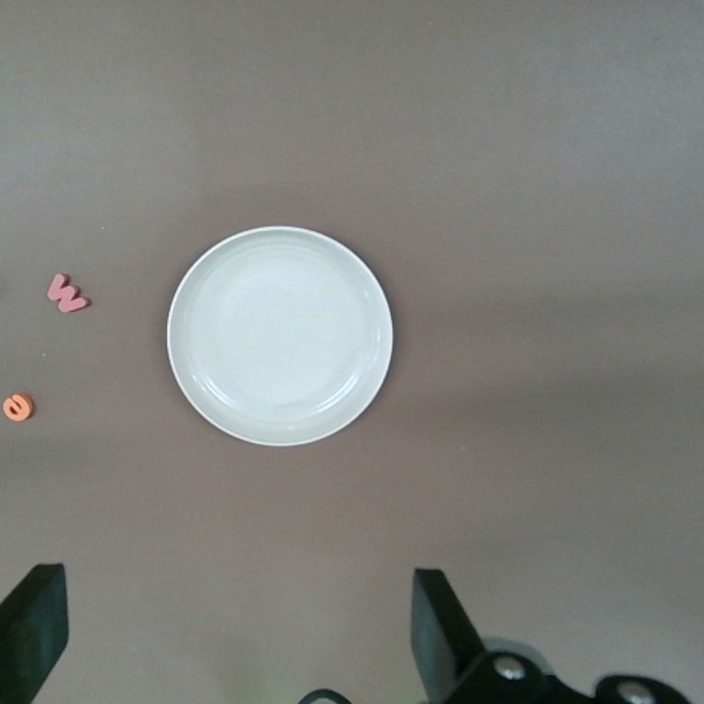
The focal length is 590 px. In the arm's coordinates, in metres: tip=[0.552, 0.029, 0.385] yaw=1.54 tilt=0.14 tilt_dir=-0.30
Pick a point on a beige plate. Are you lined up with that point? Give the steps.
Beige plate: pixel (280, 335)
Where the gripper would land: (283, 326)
Offset right in the image: about -0.003 m
Offset up in the image: about -0.008 m
Image right, in the arm's axes = (cos(yaw), sin(yaw)) = (cos(1.54), sin(1.54)) = (0.031, 1.000)
Image up, in the arm's axes = (-sin(yaw), cos(yaw)) = (-1.000, 0.031)
Move = offset right * image right + offset up * image up = -0.003 * (0.031, 1.000) + (-0.008) * (-1.000, 0.031) = (0.008, -0.003) m
Target = tip + move = (0.552, 0.029) + (0.008, -0.003) = (0.560, 0.026) m
Distance to move = sqrt(0.008^2 + (-0.003)^2) = 0.009 m
Lined up (within 0.02 m)? 0.009 < 0.02, so yes
